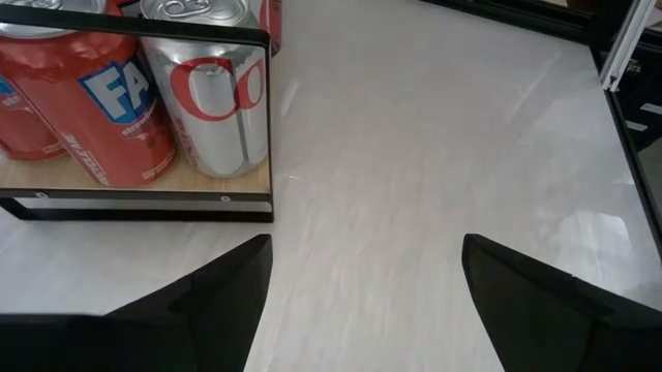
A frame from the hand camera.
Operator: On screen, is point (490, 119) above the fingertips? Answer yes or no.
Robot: Yes.
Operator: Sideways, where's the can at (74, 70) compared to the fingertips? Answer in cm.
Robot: Maybe 13.2 centimeters to the left.
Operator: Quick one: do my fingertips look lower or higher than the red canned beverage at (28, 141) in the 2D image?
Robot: In the 2D image, the fingertips appear lower than the red canned beverage at (28, 141).
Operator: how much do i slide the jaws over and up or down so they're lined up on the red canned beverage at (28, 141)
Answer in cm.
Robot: Move 21.3 centimeters to the left and 1.1 centimeters up to align with the red canned beverage at (28, 141).
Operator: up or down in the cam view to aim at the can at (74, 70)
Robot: Direction: up.
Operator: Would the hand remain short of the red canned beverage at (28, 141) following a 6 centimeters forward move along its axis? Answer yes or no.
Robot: Yes
